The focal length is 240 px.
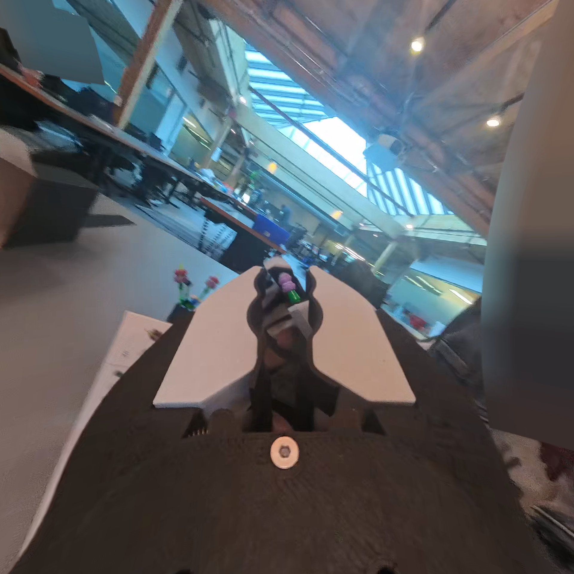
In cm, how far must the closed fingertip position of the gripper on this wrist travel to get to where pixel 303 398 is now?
19.1

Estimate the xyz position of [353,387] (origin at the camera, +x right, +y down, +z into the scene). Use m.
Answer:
(0.018, 0.027, 0.066)

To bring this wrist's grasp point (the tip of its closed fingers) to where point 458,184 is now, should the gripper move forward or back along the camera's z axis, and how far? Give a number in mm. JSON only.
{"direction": "forward", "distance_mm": 3966}

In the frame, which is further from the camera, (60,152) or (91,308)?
(60,152)

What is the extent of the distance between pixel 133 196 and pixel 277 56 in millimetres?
3067

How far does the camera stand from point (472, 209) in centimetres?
431.4

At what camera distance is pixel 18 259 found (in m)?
0.29

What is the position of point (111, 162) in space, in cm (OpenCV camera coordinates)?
(-209.7, -149.0, 287.5)

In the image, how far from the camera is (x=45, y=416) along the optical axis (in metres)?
0.17

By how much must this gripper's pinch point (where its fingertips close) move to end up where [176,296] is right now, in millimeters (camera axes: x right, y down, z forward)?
(-201, 26, 296)

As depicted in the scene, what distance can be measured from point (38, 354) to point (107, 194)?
11.921ft

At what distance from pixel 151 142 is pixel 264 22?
249.9cm

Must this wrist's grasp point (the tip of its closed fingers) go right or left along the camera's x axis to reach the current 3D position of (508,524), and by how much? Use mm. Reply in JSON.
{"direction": "right", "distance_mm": 40}

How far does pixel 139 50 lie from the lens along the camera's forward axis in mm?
3441

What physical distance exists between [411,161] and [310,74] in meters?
2.12

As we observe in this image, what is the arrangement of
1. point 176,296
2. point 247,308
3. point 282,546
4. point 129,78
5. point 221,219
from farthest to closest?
point 129,78, point 221,219, point 176,296, point 247,308, point 282,546

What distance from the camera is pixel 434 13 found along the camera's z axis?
2384 millimetres

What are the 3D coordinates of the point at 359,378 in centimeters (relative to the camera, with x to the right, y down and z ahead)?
(2.1, 2.6, 6.8)

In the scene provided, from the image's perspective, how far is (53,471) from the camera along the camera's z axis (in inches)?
5.95

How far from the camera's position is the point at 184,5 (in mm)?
4064

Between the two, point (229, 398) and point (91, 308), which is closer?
point (229, 398)

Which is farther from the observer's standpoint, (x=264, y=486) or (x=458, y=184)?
(x=458, y=184)

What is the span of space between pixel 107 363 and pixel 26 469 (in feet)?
0.23

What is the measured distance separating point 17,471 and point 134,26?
6.58 meters

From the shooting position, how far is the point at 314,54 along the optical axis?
3.57 metres

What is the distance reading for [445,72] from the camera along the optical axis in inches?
111.45

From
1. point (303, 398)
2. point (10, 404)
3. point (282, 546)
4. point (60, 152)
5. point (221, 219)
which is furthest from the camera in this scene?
point (60, 152)
